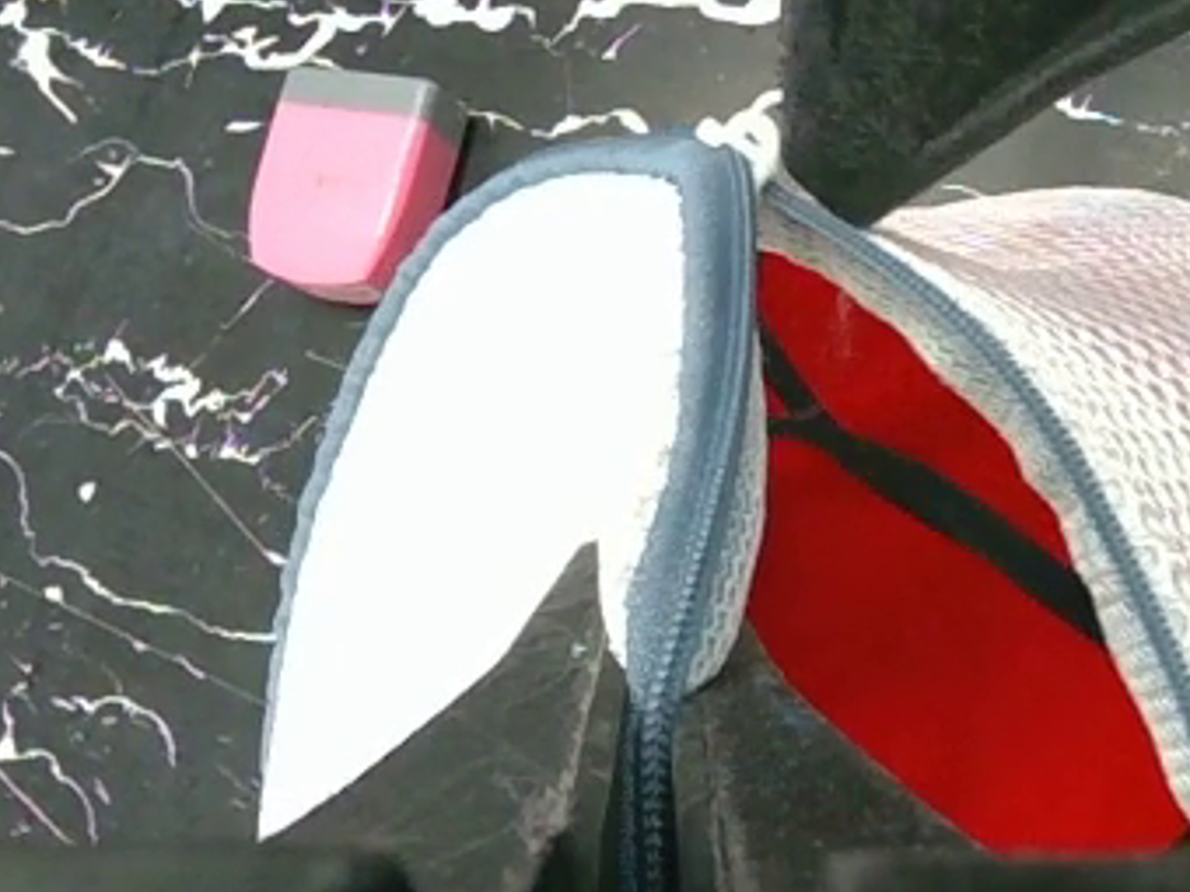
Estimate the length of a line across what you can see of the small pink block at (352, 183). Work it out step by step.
Physical size ≈ 5.3 cm
Edge pixels: (325, 294), (380, 74)
Size in the image = √((380 − 325)² + (294 − 74)²) = 227 px
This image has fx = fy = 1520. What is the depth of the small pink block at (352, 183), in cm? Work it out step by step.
Distance = focal length × physical size ÷ size in the image = 1520 × 5.3 ÷ 227 = 35.5 cm
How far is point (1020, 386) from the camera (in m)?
0.152
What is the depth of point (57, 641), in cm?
37.5
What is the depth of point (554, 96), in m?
0.363
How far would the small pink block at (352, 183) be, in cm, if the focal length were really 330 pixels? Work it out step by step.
Distance = focal length × physical size ÷ size in the image = 330 × 5.3 ÷ 227 = 7.7 cm
